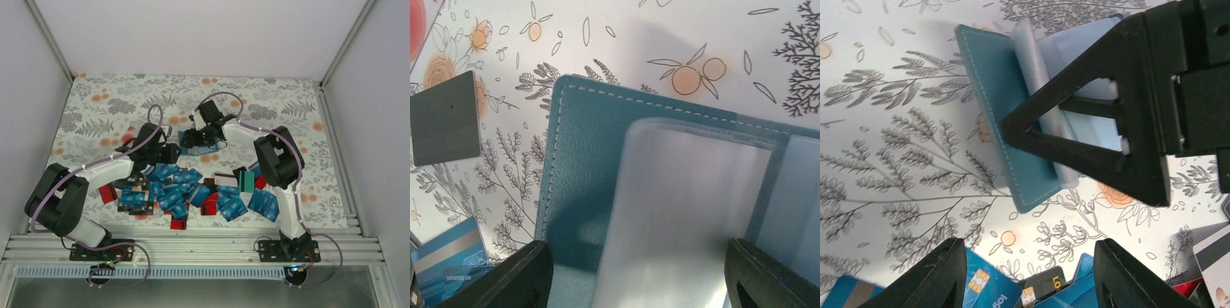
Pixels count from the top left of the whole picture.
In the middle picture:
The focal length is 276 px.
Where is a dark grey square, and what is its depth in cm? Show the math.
Location: (443, 119)
Opposite edges: (443, 82), (450, 161)
Size in the image = sqrt((450 - 443)^2 + (161 - 82)^2) = 79 px
Real size: about 5.4 cm
Depth = focal length * real size / size in the image = 276 * 5.4 / 79 = 18.9 cm
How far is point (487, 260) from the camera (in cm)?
16.8
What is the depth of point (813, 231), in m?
0.08
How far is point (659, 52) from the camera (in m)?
0.11
